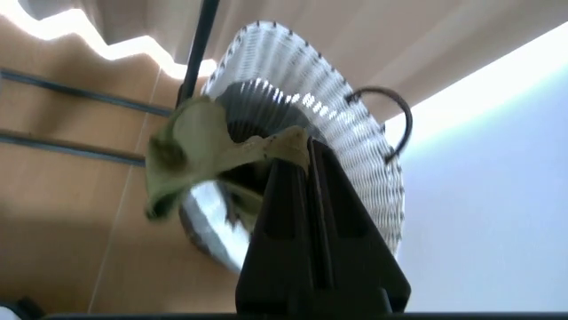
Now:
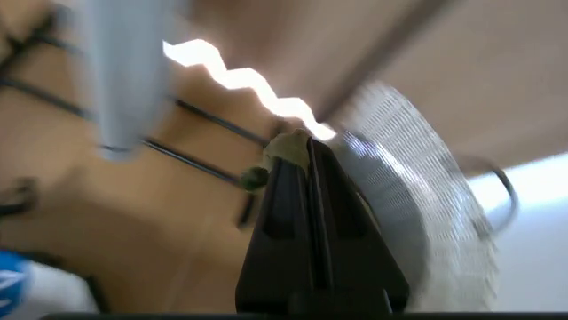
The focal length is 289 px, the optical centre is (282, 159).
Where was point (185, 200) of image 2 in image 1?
[82, 196]
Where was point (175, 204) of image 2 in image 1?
[69, 204]
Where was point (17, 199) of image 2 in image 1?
out of view
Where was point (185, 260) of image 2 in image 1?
[96, 262]
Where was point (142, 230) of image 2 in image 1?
[32, 242]
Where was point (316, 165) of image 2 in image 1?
on the gripper
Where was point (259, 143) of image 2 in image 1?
[161, 115]
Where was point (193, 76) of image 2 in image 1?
[59, 49]
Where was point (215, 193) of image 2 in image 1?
[117, 181]
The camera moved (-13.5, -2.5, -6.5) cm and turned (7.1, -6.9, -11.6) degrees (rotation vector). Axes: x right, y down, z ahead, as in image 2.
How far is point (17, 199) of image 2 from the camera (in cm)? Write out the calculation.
In image 1: out of view, so can't triangulate
Depth ≈ 59.9 cm
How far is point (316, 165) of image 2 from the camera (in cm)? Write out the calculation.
In image 1: it moves with the camera, so can't triangulate
Depth ≈ 10.1 cm
